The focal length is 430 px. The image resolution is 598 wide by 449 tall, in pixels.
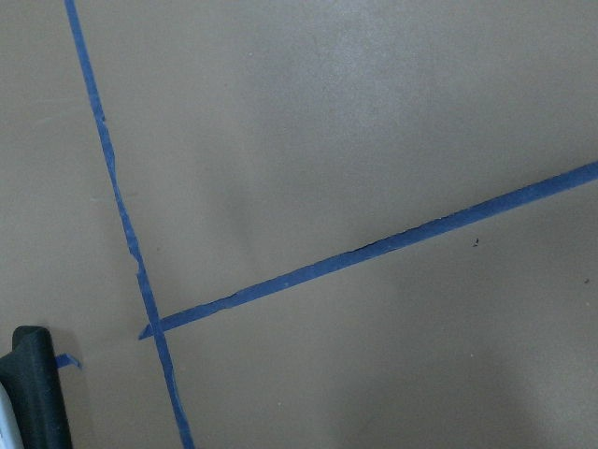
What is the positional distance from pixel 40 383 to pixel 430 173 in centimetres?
34.5

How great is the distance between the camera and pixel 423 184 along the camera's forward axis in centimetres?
29.0

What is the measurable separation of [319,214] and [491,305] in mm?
128

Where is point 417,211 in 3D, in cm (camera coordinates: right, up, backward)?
(7.9, 0.8, -29.0)

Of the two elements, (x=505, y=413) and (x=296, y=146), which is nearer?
(x=505, y=413)

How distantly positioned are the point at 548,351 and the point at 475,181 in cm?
11.4

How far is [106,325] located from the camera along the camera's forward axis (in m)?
0.356

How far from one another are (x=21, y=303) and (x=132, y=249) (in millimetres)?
125

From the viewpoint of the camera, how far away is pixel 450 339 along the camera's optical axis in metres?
0.280

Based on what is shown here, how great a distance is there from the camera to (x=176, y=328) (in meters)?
0.338

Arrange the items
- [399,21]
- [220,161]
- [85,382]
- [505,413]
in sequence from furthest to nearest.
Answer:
[85,382], [220,161], [399,21], [505,413]

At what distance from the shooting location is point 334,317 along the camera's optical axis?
302 mm

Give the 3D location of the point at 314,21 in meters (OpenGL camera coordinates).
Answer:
(0.010, 0.149, -0.318)

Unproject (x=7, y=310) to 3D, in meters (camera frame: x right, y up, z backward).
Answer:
(-0.264, -0.078, -0.387)

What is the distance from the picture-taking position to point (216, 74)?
33.9cm

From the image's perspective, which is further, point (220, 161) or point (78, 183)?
point (78, 183)

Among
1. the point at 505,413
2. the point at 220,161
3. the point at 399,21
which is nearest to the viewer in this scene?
the point at 505,413

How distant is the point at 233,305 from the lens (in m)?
0.325

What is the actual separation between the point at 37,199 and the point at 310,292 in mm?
262

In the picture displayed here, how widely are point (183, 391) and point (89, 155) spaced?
211 millimetres

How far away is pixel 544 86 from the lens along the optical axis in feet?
0.892

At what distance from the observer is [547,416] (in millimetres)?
263

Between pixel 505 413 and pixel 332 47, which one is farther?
pixel 332 47
